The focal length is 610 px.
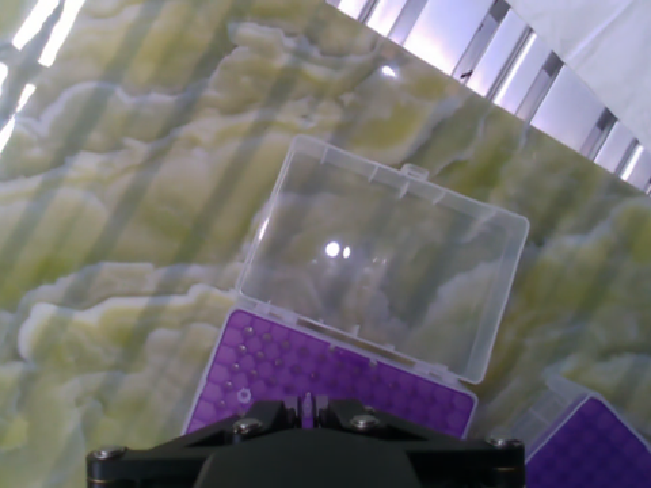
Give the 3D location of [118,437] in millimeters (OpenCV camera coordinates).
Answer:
(-109, 101, 322)

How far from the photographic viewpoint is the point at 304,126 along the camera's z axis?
1.060 ft

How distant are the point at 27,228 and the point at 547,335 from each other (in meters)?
0.280

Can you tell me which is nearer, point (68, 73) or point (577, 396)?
point (577, 396)

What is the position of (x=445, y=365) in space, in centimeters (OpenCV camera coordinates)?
(6.4, 6.5, 32.8)

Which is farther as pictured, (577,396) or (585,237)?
(585,237)

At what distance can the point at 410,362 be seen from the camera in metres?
0.326

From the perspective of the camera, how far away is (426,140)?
1.068ft

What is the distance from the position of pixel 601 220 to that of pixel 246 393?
206 mm

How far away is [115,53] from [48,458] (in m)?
0.215

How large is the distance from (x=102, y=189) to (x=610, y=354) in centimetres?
28.3

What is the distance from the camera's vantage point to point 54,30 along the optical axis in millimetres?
318

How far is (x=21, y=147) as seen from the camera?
1.043ft

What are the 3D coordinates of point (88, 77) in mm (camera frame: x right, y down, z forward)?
(-124, -87, 319)

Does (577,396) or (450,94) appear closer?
(577,396)

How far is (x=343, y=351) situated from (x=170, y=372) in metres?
0.101

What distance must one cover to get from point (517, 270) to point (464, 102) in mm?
94

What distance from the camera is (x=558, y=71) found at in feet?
1.077

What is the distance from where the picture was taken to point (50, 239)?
0.319 m

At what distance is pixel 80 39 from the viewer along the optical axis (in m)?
0.318

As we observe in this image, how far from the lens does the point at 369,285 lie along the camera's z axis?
1.069 feet
